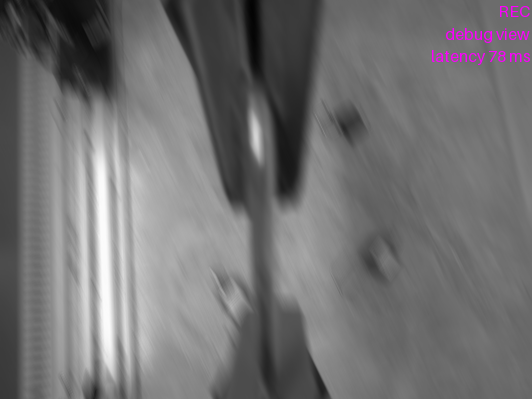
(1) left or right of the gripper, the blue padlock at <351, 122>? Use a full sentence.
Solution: Aligning the TCP with the blue padlock at <351, 122> requires a shift to the right.
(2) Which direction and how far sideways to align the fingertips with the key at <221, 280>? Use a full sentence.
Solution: The arm's lateral step to align the jaws with the key at <221, 280> is 6.2 centimetres left.
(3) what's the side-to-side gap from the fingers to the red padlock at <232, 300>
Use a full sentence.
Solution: With respect to the gripper tips, the lateral displacement of the red padlock at <232, 300> is 4.2 centimetres left.
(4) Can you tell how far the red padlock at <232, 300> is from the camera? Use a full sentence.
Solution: The camera's distance to the red padlock at <232, 300> comes out to 34.2 centimetres.
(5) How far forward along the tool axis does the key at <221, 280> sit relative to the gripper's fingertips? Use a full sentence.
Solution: Ignoring sideways offset, the key at <221, 280> is ahead of the fingertips along the approach axis by 23.3 centimetres.
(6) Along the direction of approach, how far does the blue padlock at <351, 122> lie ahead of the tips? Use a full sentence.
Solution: In the pointing direction, the distance still to close between the jaws and the blue padlock at <351, 122> is 38.8 centimetres.
